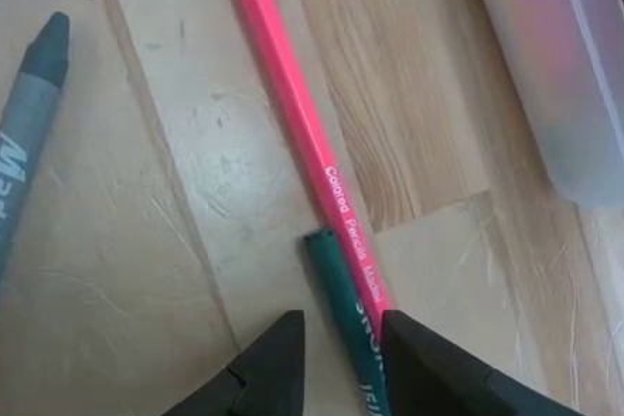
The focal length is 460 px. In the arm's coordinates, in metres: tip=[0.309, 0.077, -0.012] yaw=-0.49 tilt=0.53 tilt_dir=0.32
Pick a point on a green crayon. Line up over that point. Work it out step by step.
Green crayon: at (358, 347)
Spot straight below the gripper: (334, 327)
Error right in the image ≈ 0.006 m
Error up in the image ≈ -0.006 m
Image right, in the arm's axes = (cos(yaw), sin(yaw)) = (cos(-0.49), sin(-0.49)) = (0.882, -0.471)
Image up, in the arm's axes = (-sin(yaw), cos(yaw)) = (0.471, 0.882)
Move = error right × image right + error up × image up = 0.006 × (0.882, -0.471) + (-0.006) × (0.471, 0.882) = (0.002, -0.008) m
Goal = tip + move = (0.309, 0.077) + (0.002, -0.008) = (0.311, 0.069) m
Distance to move = √(0.002² + (-0.008)²) = 0.008 m
Lined up to begin with (within 0.02 m)? 0.008 < 0.02, so yes
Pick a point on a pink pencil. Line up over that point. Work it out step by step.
Pink pencil: at (299, 120)
Spot straight below the gripper: (334, 327)
Error right in the image ≈ -0.010 m
Error up in the image ≈ 0.050 m
Image right, in the arm's axes = (cos(yaw), sin(yaw)) = (cos(-0.49), sin(-0.49)) = (0.882, -0.471)
Image up, in the arm's axes = (-sin(yaw), cos(yaw)) = (0.471, 0.882)
Move = error right × image right + error up × image up = -0.010 × (0.882, -0.471) + 0.050 × (0.471, 0.882) = (0.015, 0.049) m
Goal = tip + move = (0.309, 0.077) + (0.015, 0.049) = (0.324, 0.126) m
Distance to move = √(0.015² + 0.049²) = 0.051 m
Lined up to begin with (within 0.02 m)? 0.051 ≥ 0.02, so no
